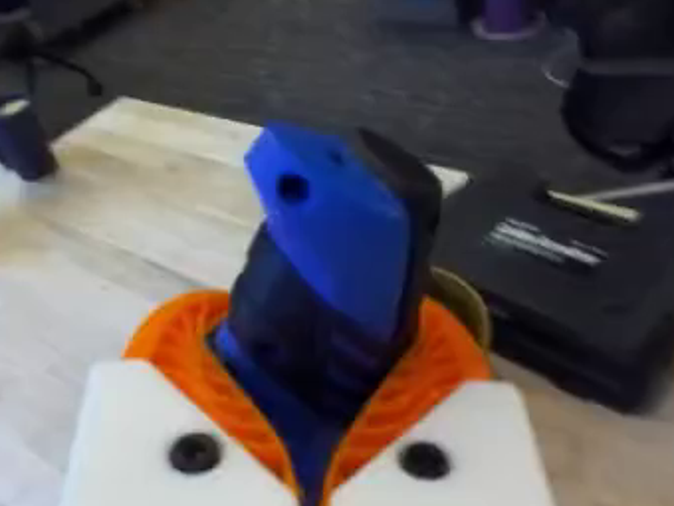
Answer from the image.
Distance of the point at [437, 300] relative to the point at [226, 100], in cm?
Approx. 275.2 cm
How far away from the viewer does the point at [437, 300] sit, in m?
Approx. 0.545 m
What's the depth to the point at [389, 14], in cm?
Approx. 339.1 cm
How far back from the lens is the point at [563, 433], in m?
Approx. 0.532 m
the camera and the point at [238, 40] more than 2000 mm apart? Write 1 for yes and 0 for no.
1
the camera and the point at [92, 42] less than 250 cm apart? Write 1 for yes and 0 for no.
0
